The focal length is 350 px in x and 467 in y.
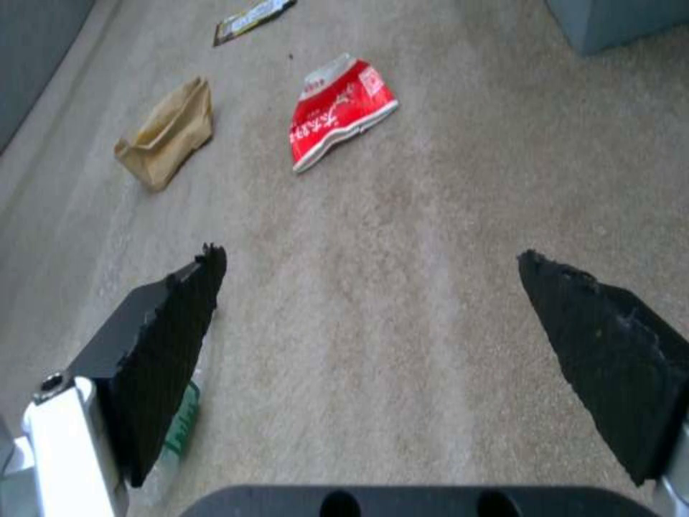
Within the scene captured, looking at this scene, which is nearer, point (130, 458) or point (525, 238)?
point (130, 458)

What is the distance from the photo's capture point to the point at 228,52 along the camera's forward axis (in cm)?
76.5

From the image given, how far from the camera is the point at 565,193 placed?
37.4 centimetres

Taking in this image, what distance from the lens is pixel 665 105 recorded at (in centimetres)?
38.3

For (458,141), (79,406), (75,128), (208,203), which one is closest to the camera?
(79,406)

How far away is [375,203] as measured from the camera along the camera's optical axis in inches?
17.73

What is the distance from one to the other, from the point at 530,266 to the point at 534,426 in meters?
0.225

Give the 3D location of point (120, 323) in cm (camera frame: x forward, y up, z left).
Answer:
(8.1, -1.1, 5.2)

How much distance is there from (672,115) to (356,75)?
380 millimetres

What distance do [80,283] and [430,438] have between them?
58.1 centimetres

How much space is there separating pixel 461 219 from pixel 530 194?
77 mm

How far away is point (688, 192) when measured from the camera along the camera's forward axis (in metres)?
0.336

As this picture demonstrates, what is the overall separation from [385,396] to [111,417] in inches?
11.63

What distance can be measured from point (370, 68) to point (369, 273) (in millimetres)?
260

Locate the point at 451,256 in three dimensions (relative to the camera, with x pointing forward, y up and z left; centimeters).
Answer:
(38.4, 0.1, -11.6)

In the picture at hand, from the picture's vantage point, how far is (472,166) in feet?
1.402

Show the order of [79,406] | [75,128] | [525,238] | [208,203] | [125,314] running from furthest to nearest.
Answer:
[75,128] → [208,203] → [525,238] → [125,314] → [79,406]

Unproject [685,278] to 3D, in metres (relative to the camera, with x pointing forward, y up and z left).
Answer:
(0.305, -0.013, -0.299)

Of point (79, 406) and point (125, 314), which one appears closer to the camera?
point (79, 406)

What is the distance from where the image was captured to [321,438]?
34.2cm

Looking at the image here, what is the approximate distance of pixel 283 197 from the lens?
50.9cm

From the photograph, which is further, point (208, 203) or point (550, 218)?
point (208, 203)

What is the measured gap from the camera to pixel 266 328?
1.375ft
